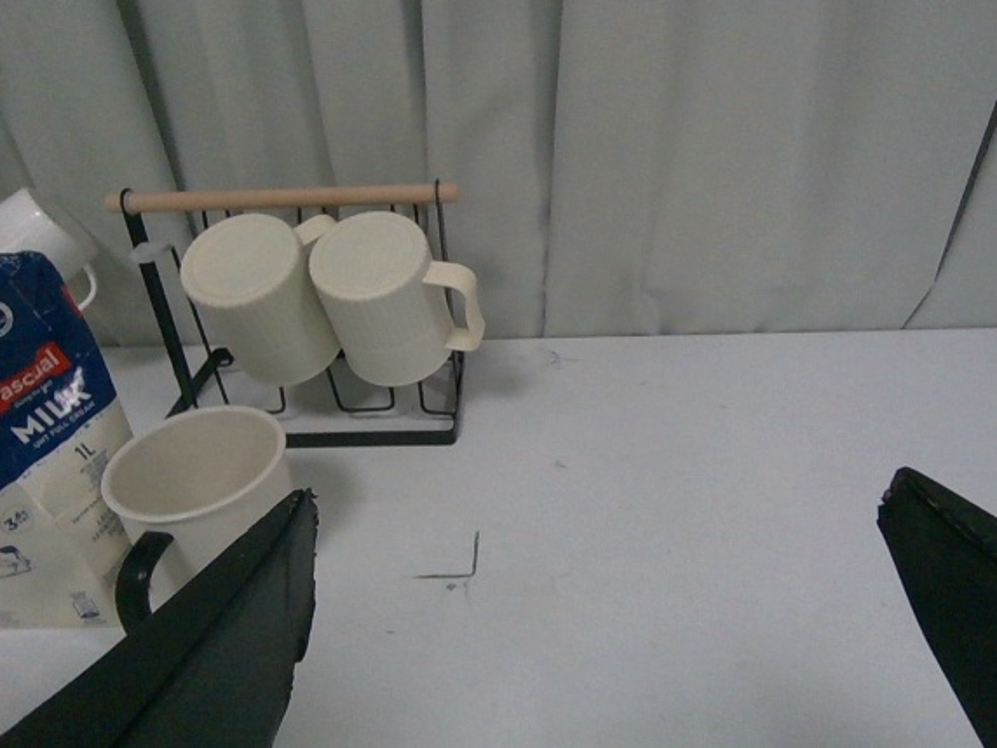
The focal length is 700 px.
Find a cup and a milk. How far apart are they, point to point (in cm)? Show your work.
Cup: pixel (201, 482), depth: about 42.1 cm
Milk: pixel (32, 435), depth: about 32.8 cm
Gap in the image plane: about 5.7 cm
Depth gap = 42.1 - 32.8 = 9.3 cm
Total distance = sqrt(gap in the image plane^2 + depth gap^2) = sqrt(5.7^2 + 9.3^2) = 10.9 cm
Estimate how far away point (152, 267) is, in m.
0.48
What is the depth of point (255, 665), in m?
0.08
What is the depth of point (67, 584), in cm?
37.6
